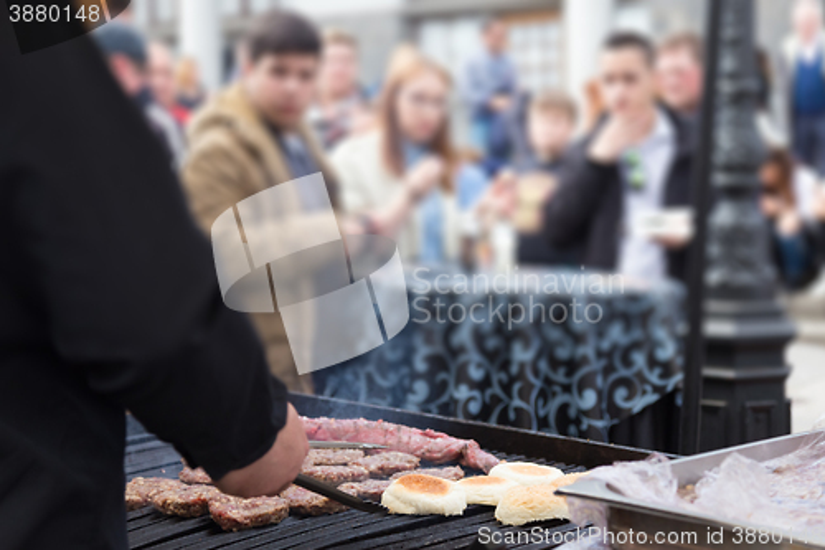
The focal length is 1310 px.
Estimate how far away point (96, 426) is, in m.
1.371
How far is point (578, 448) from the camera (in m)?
1.783
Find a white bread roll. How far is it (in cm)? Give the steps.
Pixel: (424, 496)
Endpoints: (383, 494), (466, 497)
Size in the image = √((466 − 383)² + (497 − 494)²) = 83 px
Real size ≈ 10.6 cm
Distance = focal length × real size / size in the image = 1310 × 10.6 / 83 = 167.3 cm
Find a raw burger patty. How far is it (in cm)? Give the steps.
Pixel: (248, 512)
Endpoints: (210, 512), (287, 511)
Size in the image = √((287 − 210)² + (512 − 511)²) = 77 px
Real size ≈ 9.9 cm
Distance = focal length × real size / size in the image = 1310 × 9.9 / 77 = 168.4 cm
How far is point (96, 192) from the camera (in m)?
1.244
